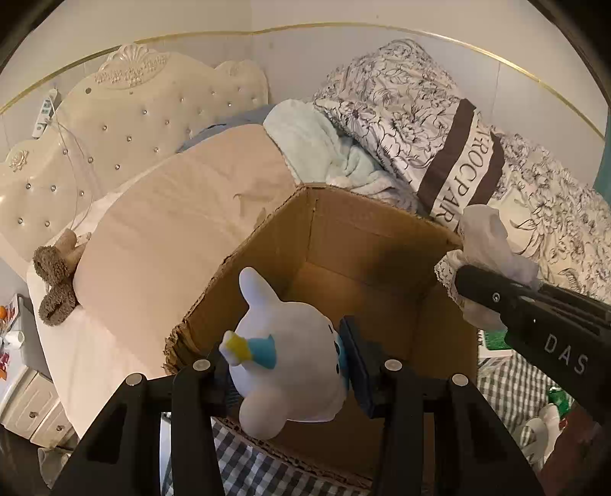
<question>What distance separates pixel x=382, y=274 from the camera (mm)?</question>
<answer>335 mm.</answer>
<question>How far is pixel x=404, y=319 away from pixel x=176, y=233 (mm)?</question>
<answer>352 mm.</answer>
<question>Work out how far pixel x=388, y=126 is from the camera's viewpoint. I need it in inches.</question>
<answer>14.6 in.</answer>
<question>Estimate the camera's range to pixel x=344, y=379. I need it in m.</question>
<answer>0.086 m.</answer>
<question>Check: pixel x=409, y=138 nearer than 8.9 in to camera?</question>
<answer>No.</answer>
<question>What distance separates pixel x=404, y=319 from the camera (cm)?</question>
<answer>32.0 cm.</answer>
